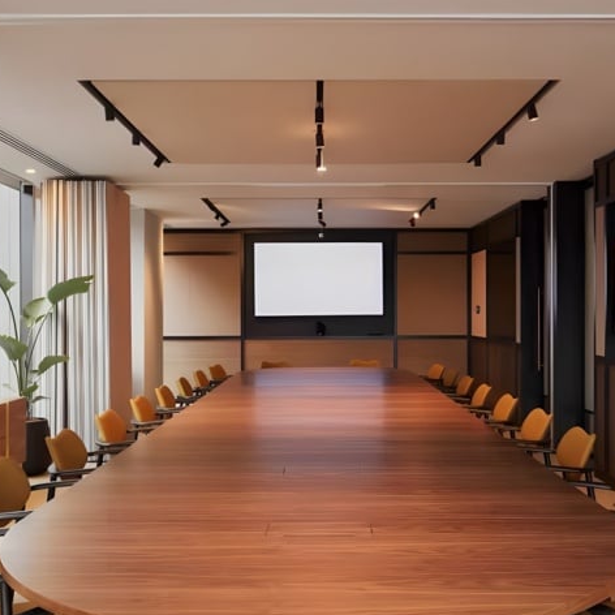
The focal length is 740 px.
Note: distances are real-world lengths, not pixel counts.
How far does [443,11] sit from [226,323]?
9687mm

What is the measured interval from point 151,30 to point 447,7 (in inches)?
54.8

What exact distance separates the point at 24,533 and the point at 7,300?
5325 mm

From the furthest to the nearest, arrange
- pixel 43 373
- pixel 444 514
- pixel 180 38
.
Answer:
pixel 43 373 → pixel 180 38 → pixel 444 514

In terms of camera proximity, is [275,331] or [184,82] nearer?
[184,82]

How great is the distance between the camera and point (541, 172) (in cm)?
721

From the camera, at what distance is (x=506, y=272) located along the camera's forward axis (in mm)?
10565

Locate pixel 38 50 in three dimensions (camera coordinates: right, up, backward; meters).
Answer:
(-1.37, 1.31, -3.76)

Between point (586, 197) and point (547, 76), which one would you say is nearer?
point (547, 76)

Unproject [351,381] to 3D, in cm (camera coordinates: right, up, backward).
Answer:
(39, -65, -649)

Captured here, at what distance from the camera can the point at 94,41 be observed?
3.65 metres

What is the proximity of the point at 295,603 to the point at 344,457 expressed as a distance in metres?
1.60

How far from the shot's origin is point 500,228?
10379 mm

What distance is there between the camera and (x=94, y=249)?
753 centimetres

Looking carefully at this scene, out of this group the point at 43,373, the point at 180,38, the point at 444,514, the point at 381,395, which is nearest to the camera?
the point at 444,514

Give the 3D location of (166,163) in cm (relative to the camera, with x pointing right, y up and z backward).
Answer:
(-132, 134, -687)

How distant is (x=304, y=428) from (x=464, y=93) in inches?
92.4

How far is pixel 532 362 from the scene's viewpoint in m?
9.14

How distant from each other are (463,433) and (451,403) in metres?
1.14

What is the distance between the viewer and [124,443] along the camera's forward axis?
14.7 feet

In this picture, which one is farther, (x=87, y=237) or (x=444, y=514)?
(x=87, y=237)

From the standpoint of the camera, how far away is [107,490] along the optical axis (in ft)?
8.94

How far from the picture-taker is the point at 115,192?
7851 millimetres
